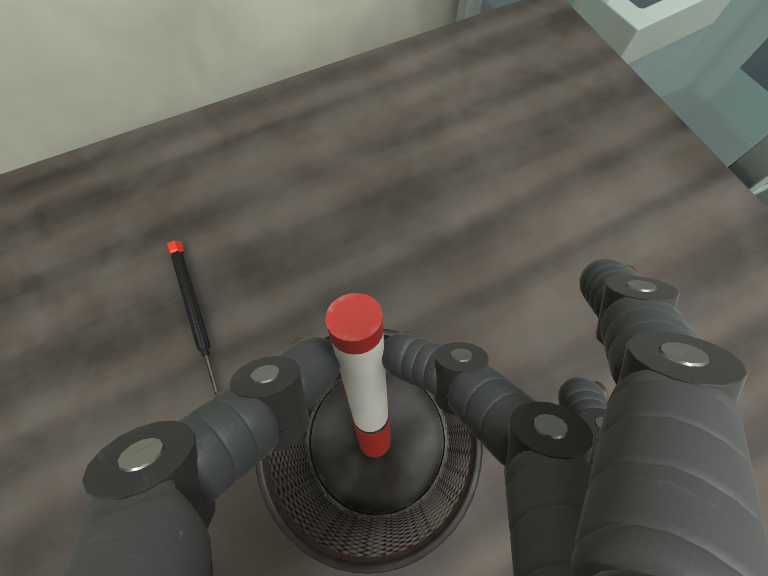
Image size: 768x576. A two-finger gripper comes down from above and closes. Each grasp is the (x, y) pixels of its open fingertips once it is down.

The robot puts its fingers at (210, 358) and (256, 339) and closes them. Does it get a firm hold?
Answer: No

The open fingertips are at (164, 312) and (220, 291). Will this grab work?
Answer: Yes

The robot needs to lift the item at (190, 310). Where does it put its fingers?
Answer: [[173, 323], [218, 305]]

